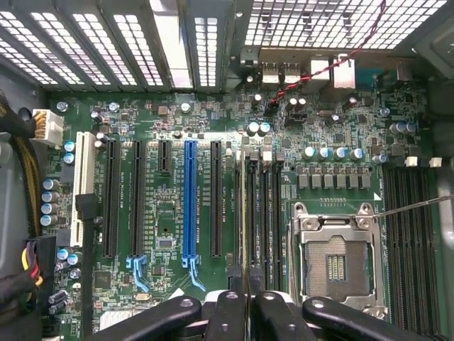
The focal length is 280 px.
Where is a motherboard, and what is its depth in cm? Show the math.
Location: (206, 181)
Edge pixels: (56, 216), (382, 210)
Apparent size = √((382 − 56)² + (216 − 210)²) = 326 px
Physical size ≈ 26.2 cm
Distance = focal length × physical size / apparent size = 280 × 26.2 / 326 = 22.5 cm
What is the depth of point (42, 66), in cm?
18.8
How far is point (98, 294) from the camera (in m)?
0.21
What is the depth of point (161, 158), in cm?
21.8
